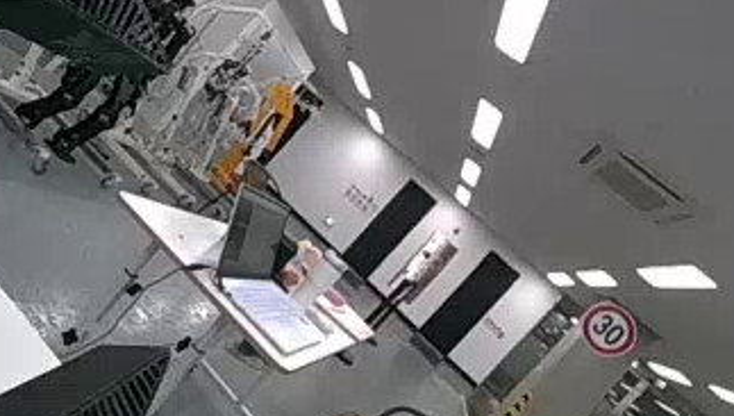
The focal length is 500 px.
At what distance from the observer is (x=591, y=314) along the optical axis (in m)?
4.45

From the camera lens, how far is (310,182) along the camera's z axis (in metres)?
8.28

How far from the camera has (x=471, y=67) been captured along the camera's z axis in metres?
4.46

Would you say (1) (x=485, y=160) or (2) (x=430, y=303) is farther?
(2) (x=430, y=303)

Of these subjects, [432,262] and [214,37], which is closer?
[214,37]

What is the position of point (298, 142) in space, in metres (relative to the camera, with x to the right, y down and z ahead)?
(-1.145, -1.105, 8.218)

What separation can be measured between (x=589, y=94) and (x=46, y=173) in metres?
3.53

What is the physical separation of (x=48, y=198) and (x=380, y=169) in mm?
6194

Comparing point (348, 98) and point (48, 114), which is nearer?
point (48, 114)

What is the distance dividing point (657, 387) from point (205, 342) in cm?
1057.6

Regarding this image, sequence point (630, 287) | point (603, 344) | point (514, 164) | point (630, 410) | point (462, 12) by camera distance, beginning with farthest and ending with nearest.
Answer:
point (630, 410) → point (630, 287) → point (514, 164) → point (603, 344) → point (462, 12)

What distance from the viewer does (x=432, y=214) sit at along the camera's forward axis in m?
8.64

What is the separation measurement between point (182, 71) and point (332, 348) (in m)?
4.47

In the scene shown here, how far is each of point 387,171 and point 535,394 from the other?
4.17 m

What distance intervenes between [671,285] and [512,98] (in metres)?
2.66

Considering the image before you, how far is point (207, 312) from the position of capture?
2951mm

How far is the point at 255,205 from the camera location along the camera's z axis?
1.27 metres

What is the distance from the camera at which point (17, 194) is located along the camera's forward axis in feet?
7.73

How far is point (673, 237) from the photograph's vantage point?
433.6 centimetres

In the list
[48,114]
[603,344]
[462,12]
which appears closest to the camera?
[48,114]

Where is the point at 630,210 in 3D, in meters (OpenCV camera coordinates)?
(2.365, 0.019, 4.505)

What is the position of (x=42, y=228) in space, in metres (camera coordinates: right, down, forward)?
(-1.542, 0.096, 2.269)

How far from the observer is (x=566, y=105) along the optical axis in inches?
151.95
